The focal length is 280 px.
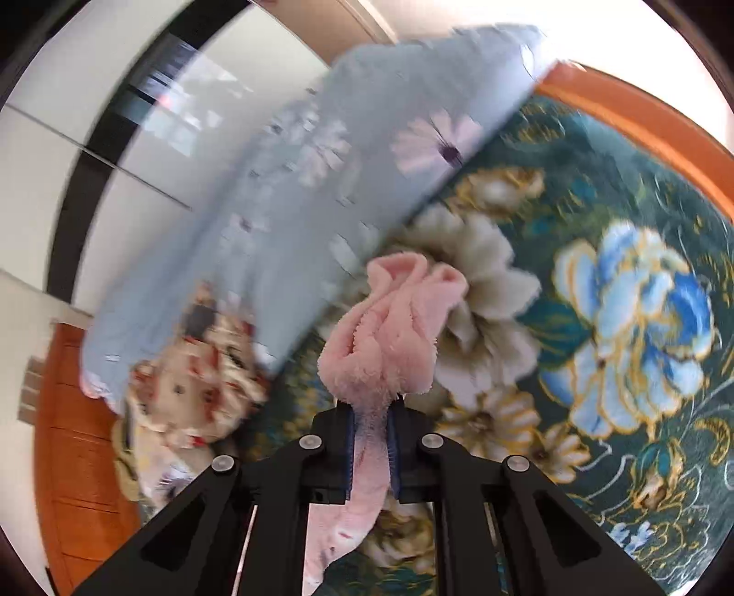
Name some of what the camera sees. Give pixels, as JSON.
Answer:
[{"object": "pink garment", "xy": [395, 330]}, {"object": "floral blanket", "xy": [620, 321]}]

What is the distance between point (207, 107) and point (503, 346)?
1.344 metres

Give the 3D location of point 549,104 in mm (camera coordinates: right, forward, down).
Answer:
(279, 266, -314)

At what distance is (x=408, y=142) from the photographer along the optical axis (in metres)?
0.322

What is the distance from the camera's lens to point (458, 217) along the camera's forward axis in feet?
1.017

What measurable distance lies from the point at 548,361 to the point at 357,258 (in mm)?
246

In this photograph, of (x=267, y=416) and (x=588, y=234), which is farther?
(x=267, y=416)

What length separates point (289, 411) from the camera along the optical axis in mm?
375

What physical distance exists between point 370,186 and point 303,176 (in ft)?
0.632

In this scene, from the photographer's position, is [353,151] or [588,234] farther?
[353,151]

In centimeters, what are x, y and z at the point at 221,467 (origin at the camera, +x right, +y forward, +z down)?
(-4.1, 6.3, 4.4)

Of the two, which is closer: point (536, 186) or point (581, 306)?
point (581, 306)

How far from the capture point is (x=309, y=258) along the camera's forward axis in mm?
368

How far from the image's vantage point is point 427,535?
208mm

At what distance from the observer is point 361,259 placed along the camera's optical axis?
348 mm

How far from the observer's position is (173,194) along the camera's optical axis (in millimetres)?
1004

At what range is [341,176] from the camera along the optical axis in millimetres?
388

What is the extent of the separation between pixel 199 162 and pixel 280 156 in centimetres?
68.6
